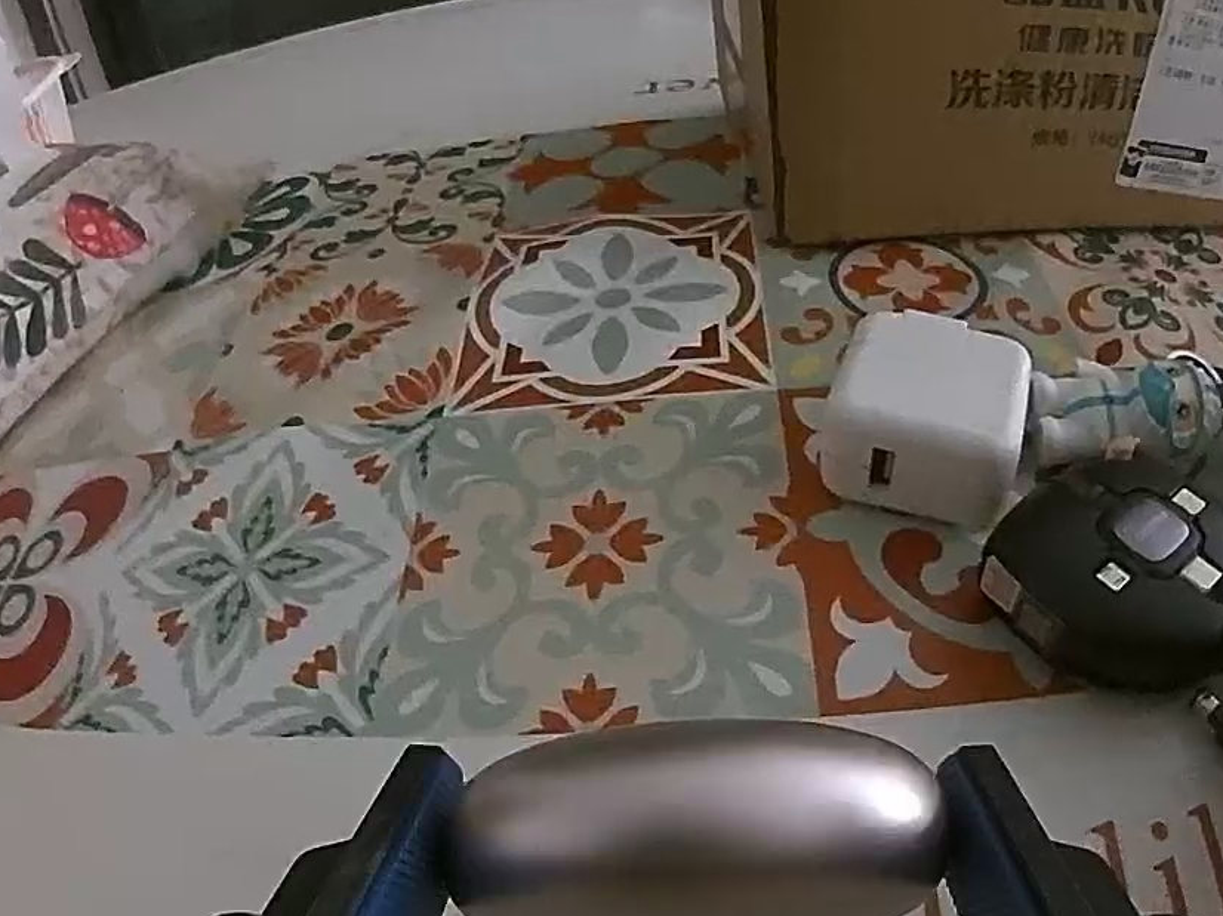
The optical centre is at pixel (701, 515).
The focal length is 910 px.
- If the camera's axes are x forward, y left, z up, what are the coordinates of the white cube charger relative to the camera, in cm?
= (19.1, -4.9, 2.5)
